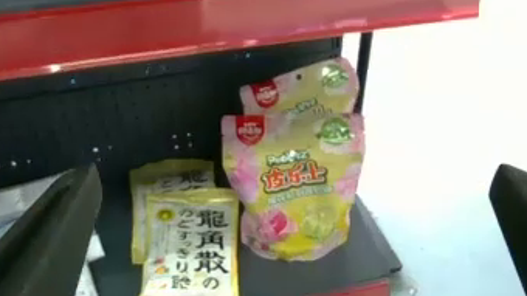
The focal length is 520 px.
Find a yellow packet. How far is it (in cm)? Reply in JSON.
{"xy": [191, 261], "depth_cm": 68.2}
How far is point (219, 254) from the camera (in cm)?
69.2
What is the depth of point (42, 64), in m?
0.330
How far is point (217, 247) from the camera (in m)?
0.702
